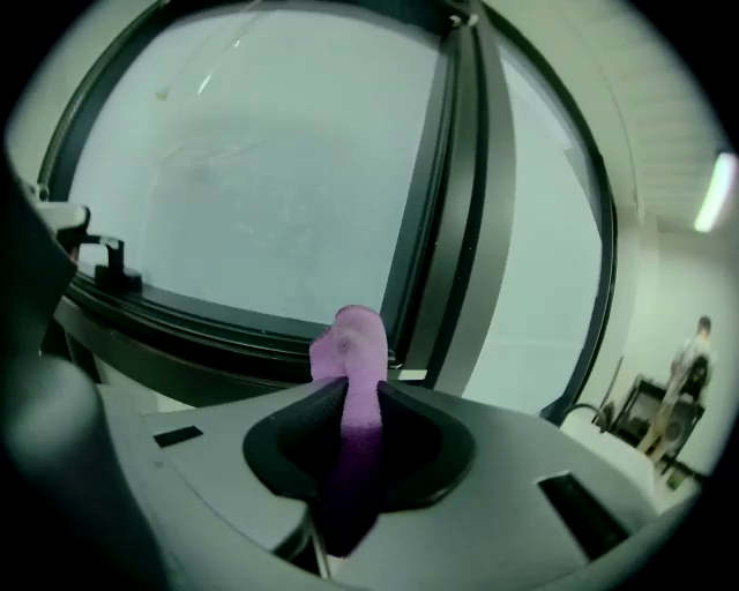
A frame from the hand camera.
Is point <467, 201> further away from the camera than point <300, 251>? True or false?
false
How far into the scene is point <351, 147>, counting from the camera?
20.0cm
Could you work out the distance between point <467, 201> and point <351, 147>?
17.2cm
